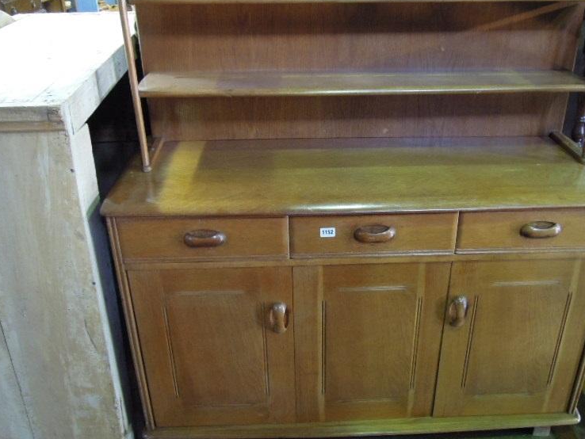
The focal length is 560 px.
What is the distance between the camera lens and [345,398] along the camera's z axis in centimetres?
167

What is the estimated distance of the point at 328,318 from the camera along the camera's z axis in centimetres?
155

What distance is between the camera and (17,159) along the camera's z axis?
1.23 metres

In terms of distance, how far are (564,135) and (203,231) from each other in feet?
3.89

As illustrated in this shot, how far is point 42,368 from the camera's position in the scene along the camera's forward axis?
1.48 meters

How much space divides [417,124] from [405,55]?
0.23 meters

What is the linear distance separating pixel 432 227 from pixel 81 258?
86cm

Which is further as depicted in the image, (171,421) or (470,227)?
(171,421)

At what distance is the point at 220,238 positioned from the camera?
1402mm

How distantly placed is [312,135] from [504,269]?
709 millimetres

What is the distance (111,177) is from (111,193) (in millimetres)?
642

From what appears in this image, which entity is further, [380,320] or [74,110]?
[380,320]

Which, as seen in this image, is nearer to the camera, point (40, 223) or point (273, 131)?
point (40, 223)

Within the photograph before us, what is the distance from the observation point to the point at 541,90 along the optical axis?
4.83ft

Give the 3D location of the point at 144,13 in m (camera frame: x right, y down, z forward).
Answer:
(-0.43, -0.59, 1.60)

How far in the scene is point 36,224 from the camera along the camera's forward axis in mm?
1304

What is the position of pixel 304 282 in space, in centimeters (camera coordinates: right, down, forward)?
(3, 17, 149)

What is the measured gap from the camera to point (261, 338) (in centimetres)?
157

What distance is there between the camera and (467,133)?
1770 mm

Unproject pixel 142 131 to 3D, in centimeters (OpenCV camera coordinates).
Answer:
(-41, -24, 151)

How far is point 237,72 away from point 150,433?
110 cm
